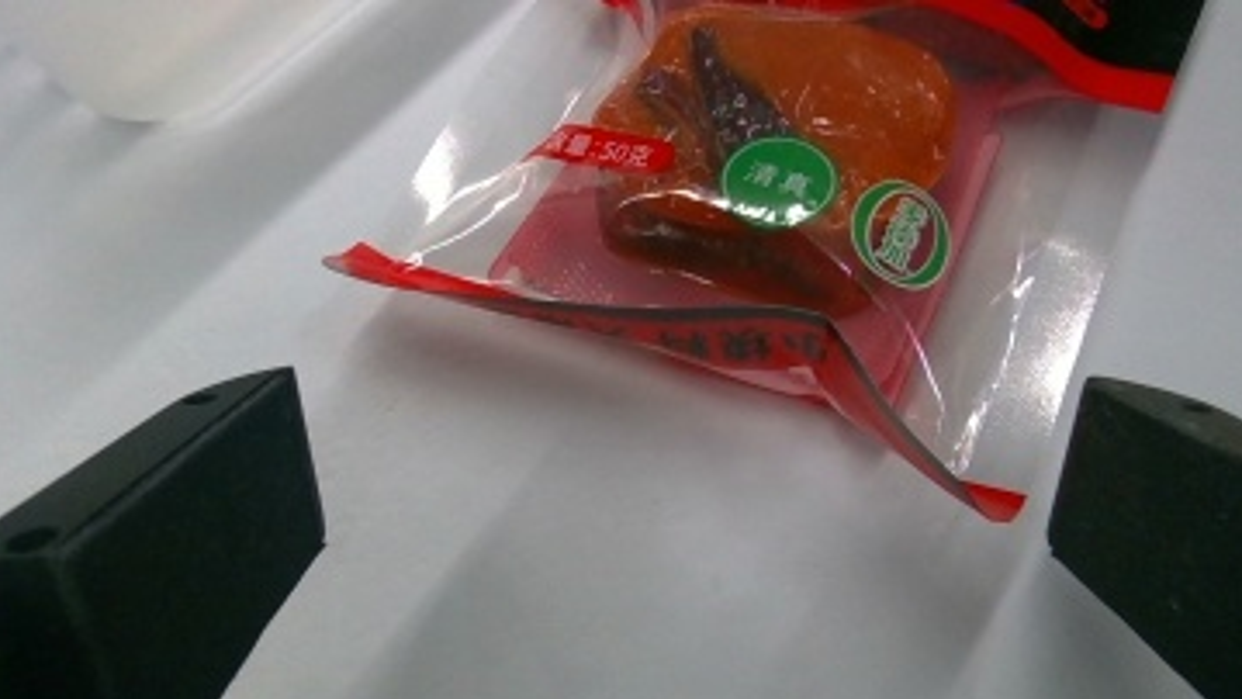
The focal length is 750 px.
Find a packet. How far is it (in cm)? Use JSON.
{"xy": [793, 192], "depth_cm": 11.1}
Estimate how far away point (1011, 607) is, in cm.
10.4
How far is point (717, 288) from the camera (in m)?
0.121
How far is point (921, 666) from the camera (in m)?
0.102
